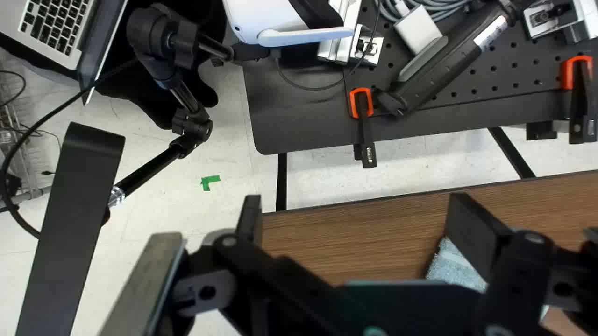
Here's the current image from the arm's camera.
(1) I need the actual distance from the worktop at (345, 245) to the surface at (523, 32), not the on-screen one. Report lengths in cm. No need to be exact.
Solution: Around 37 cm.
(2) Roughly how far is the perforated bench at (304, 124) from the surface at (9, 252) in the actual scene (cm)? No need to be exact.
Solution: Around 158 cm.
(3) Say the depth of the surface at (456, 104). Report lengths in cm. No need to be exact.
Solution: Around 47 cm.
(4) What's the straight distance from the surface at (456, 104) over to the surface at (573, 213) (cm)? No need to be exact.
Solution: Around 23 cm.
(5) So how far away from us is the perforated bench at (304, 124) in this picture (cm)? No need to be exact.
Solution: Around 49 cm.
